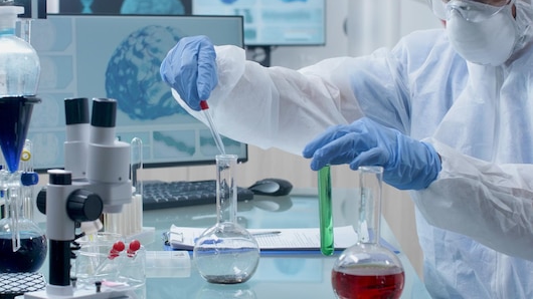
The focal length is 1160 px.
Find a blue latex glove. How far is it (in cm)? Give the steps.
Position in the image: (376, 152)
Endpoints: (312, 140), (440, 168)
Size in pixels = √((440 - 312)² + (168 - 140)²) = 131 px
Actual size ≈ 19.0 cm
Depth = focal length · actual size / size in pixels = 1160 · 19.0 / 131 = 168.2 cm
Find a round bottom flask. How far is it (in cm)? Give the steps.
Position in the image: (226, 235)
Endpoints: (225, 155), (226, 283)
Size in pixels = √((226 - 225)² + (283 - 155)²) = 128 px
Actual size ≈ 18.2 cm
Depth = focal length · actual size / size in pixels = 1160 · 18.2 / 128 = 164.9 cm
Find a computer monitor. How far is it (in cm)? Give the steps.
Position in the image: (125, 81)
Endpoints: (42, 67), (245, 145)
Size in pixels = √((245 - 42)² + (145 - 67)²) = 217 px
Actual size ≈ 45.2 cm
Depth = focal length · actual size / size in pixels = 1160 · 45.2 / 217 = 241.6 cm
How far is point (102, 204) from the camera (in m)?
1.32
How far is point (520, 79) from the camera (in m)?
1.99
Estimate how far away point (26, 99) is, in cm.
139.2
